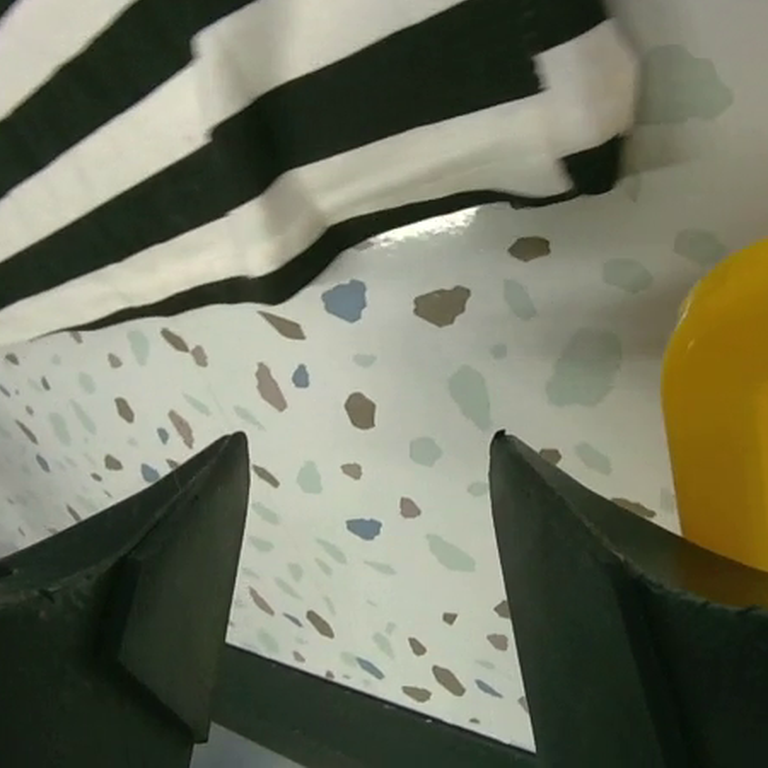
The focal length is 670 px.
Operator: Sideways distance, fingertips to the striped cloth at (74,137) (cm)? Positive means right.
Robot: -9.9
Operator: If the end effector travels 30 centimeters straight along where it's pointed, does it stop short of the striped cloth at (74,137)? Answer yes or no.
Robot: no
